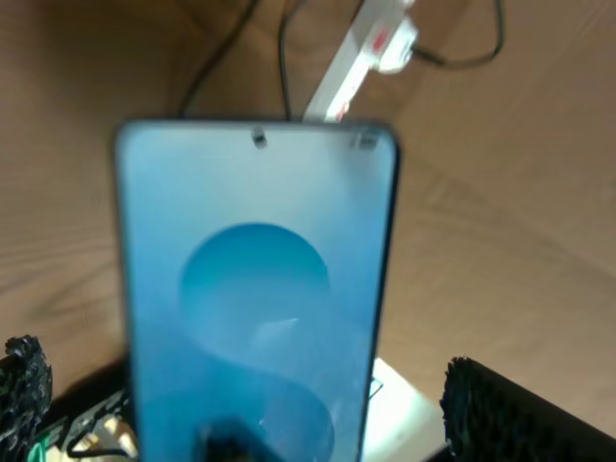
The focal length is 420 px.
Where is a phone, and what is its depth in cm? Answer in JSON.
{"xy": [254, 199], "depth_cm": 10.2}
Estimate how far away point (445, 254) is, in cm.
82.5
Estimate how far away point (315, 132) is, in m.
0.097
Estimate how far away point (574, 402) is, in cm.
74.4
